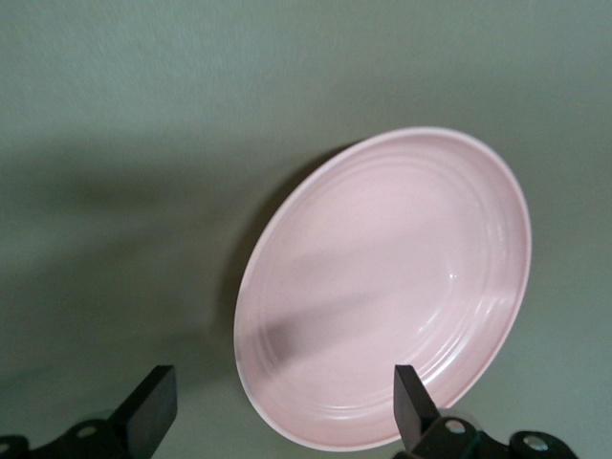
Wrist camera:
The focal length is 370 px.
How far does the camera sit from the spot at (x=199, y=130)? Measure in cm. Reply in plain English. Approximately 16.5 cm.
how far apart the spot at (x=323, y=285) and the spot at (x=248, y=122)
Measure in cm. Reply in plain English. It comes to 9.7 cm.
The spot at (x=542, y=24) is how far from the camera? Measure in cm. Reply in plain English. I'd say 22.5 cm.
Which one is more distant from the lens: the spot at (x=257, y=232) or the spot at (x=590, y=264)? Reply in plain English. the spot at (x=590, y=264)
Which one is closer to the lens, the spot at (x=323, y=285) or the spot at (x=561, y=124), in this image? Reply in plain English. Should be the spot at (x=323, y=285).
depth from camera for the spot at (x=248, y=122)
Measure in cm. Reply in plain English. Maybe 17.2 cm.
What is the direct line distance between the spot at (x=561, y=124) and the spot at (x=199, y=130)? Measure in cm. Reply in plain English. That's roughly 24.6 cm.
